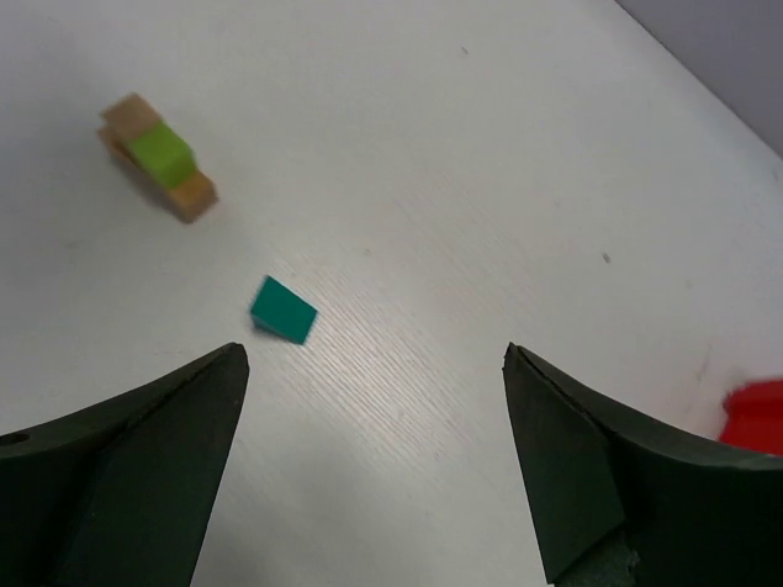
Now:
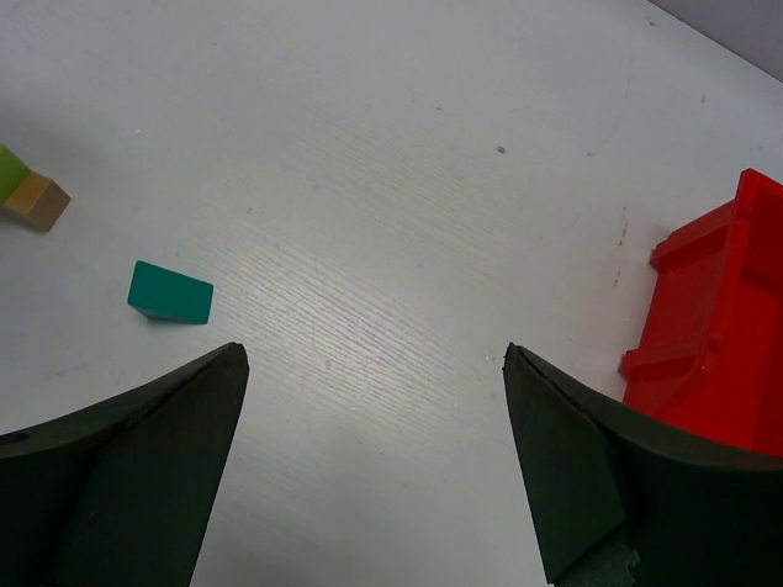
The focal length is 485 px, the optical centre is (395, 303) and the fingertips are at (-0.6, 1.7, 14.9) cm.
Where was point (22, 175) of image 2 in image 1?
[191, 172]
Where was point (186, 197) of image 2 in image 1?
[316, 225]
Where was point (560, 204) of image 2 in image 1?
[649, 323]
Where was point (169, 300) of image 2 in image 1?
[281, 316]
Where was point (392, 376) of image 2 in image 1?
[455, 443]
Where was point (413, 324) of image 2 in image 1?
[488, 402]
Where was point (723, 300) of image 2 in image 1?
out of view
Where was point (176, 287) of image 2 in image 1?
[289, 306]
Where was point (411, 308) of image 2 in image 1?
[489, 384]
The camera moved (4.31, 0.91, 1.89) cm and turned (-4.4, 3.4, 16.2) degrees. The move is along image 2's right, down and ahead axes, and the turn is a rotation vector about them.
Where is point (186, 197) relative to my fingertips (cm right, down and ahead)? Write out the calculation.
Same point in image 1: (316, 225)
Lens distortion: small
With the camera's turn undone = (316, 225) rotated by (4.4, -3.4, -16.2) degrees = (261, 216)
Parallax in x = 261 - 186 = 75 px
Pixels from centre = 261 - 395 = -134 px
Depth = (focal length · move right - pixels from centre · move ahead) / parallax = (485 · 4.31 - (-134) · 1.89) / 75 = (2090.35 - (-253.26)) / 75 = 2343.61 / 75 = 31.2 cm
Right of the camera = (x - centre x) · depth / focal length = (186 - 395) · 31.2 / 485 = -13.4 cm
Down from the camera = (y - centre y) · depth / focal length = (197 - 303) · 31.2 / 485 = -6.8 cm
From the fingertips = (right, down, depth) - fingertips = (-13.4, -6.8, 31.2) - (-0.6, 1.7, 14.9) = (-12.8, -8.5, 16.3) cm
Would closing now pinch that exact spot? no
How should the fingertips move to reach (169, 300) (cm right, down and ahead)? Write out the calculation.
Same point in image 1: (281, 316)
Lens distortion: small
With the camera's turn undone = (281, 316) rotated by (4.4, -3.4, -16.2) degrees = (254, 315)
Parallax in x = 254 - 169 = 85 px
Pixels from centre = 254 - 395 = -141 px
Depth = (focal length · move right - pixels from centre · move ahead) / parallax = (485 · 4.31 - (-141) · 1.89) / 85 = (2090.35 - (-266.49)) / 85 = 2356.84 / 85 = 27.7 cm
Right of the camera = (x - centre x) · depth / focal length = (169 - 395) · 27.7 / 485 = -12.9 cm
Down from the camera = (y - centre y) · depth / focal length = (300 - 303) · 27.7 / 485 = -0.2 cm
From the fingertips = (right, down, depth) - fingertips = (-12.9, -0.2, 27.7) - (-0.6, 1.7, 14.9) = (-12.3, -1.9, 12.8) cm
Would closing now pinch that exact spot? no
